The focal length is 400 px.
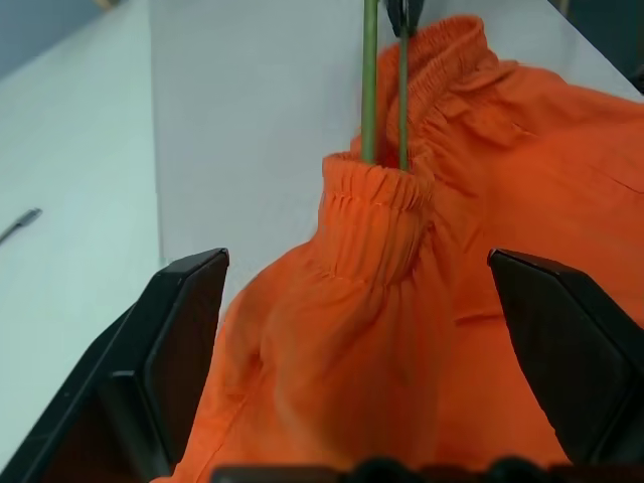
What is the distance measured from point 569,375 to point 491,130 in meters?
0.19

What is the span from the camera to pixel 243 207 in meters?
0.32

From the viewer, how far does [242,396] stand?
0.16 meters

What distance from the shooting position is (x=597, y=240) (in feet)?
0.69

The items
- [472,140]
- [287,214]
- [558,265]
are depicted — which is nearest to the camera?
[558,265]

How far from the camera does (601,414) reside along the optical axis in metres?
0.07

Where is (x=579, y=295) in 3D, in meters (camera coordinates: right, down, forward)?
(0.048, 0.010, 0.073)

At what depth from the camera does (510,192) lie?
23.1 cm

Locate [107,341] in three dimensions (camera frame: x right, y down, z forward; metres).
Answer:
(-0.035, 0.016, 0.064)

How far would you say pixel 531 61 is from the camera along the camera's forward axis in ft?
0.91

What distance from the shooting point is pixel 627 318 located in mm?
68

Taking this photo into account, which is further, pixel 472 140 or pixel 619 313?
pixel 472 140

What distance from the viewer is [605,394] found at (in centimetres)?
6.5

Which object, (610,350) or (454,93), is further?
(454,93)

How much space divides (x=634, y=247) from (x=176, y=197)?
1.106ft

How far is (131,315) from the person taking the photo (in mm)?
68

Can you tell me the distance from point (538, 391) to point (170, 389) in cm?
7.4

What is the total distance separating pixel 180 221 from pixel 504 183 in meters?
0.26

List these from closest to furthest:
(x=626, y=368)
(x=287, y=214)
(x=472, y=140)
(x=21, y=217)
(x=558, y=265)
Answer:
(x=626, y=368), (x=558, y=265), (x=472, y=140), (x=287, y=214), (x=21, y=217)

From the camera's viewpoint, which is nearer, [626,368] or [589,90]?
[626,368]

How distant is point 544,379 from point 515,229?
0.520ft

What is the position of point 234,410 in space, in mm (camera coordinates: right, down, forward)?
(-35, 69, 162)

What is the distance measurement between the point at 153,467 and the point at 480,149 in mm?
223
